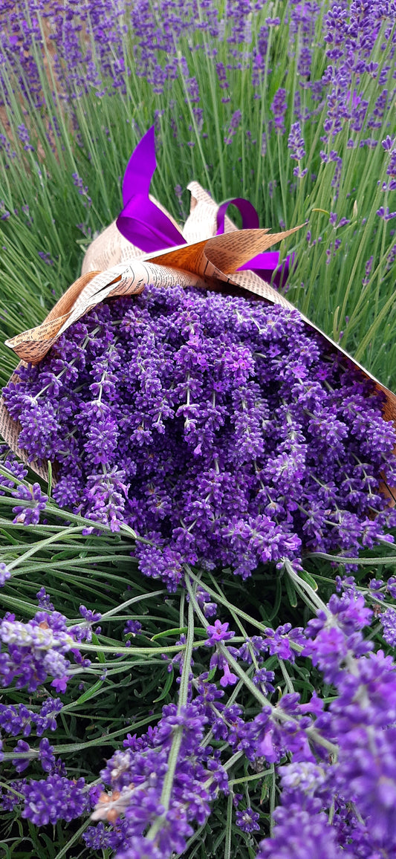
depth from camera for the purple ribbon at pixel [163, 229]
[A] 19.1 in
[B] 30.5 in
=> B
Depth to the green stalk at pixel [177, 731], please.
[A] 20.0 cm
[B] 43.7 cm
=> B
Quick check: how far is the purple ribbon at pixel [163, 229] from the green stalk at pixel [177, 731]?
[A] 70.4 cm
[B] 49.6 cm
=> B
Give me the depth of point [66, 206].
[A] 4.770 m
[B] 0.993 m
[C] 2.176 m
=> B
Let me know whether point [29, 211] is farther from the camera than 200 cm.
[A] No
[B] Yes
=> A
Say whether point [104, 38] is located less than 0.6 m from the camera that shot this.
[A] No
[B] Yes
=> A
